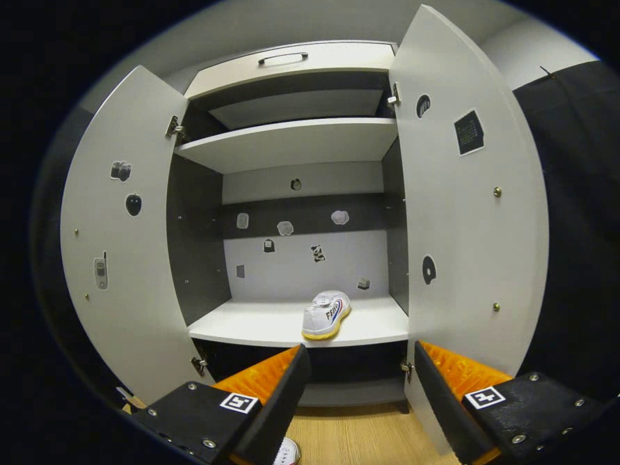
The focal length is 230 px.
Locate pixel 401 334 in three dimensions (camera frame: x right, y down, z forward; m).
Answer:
(0.159, 0.213, 0.340)

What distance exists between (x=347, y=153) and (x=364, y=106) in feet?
0.64

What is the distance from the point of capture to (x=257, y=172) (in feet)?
2.16

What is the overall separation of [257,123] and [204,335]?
2.251ft

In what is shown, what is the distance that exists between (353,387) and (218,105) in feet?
2.90

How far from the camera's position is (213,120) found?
55.2cm

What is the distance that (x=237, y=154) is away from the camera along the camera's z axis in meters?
0.50

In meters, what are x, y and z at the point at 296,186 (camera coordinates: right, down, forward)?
(-0.045, -0.155, 0.649)

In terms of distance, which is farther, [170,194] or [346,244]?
[346,244]

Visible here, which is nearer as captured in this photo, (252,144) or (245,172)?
(252,144)

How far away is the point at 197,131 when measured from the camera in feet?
1.59

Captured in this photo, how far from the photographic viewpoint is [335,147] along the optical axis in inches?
20.13

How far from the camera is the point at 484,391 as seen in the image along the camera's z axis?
1.86 inches

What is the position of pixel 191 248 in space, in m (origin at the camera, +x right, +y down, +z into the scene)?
(-0.293, 0.040, 0.488)

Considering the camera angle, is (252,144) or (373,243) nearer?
(252,144)

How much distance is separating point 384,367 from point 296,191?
0.61m

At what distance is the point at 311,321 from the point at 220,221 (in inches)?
17.72

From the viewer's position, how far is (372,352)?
1.758 feet

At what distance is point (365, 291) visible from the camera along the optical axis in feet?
2.06

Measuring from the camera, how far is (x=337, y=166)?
0.64 metres

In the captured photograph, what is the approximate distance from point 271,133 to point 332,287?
1.616ft
